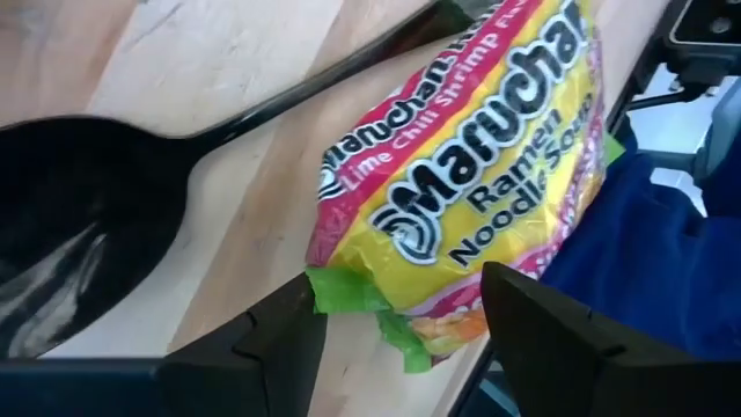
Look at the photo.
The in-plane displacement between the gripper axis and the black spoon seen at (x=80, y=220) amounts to 7 centimetres left and 3 centimetres up.
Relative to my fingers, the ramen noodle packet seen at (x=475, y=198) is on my right.
